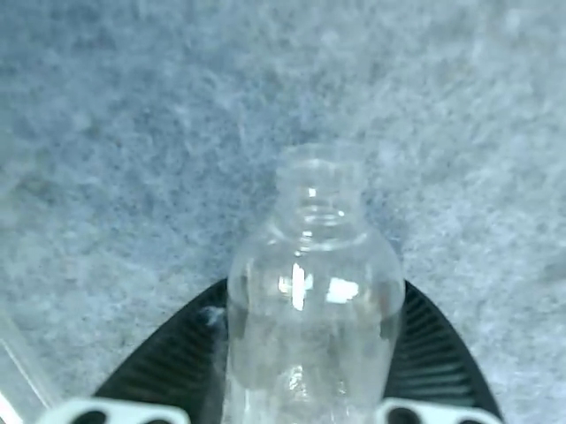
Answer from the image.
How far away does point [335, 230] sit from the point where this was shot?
10.8cm

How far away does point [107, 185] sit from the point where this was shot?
11.2cm

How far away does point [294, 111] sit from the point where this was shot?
10.1cm

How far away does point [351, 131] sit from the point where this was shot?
10.3cm

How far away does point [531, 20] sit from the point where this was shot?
9.0cm

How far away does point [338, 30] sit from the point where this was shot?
9.3cm

